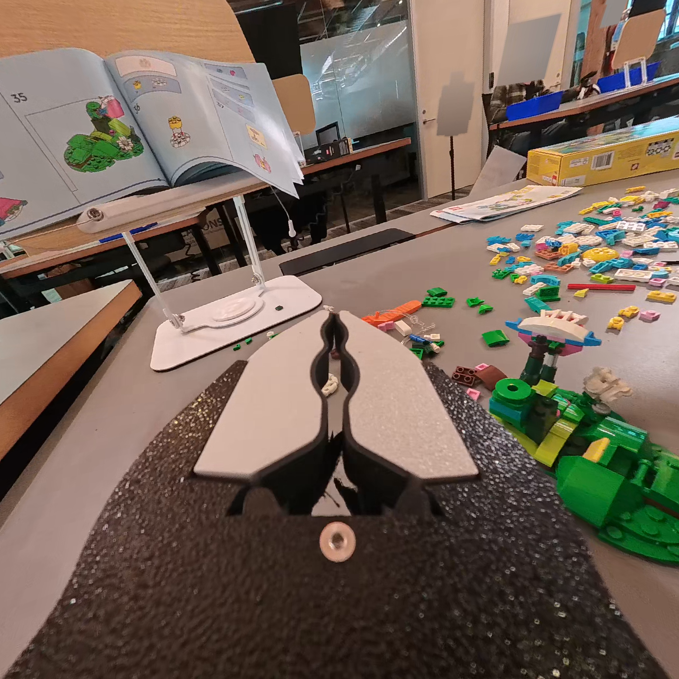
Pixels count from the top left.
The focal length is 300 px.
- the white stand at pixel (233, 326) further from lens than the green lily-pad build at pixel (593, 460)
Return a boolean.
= true
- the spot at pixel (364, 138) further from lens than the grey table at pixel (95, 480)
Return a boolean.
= true
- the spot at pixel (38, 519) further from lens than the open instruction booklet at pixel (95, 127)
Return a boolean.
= false
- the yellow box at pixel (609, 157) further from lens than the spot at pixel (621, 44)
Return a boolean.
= false
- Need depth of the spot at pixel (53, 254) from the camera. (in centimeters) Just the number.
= 148
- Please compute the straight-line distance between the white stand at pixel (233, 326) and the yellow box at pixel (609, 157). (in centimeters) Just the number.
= 70
